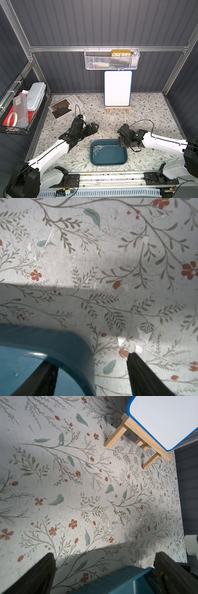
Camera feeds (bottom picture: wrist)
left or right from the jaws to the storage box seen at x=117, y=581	right
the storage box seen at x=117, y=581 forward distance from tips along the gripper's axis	2.0 in
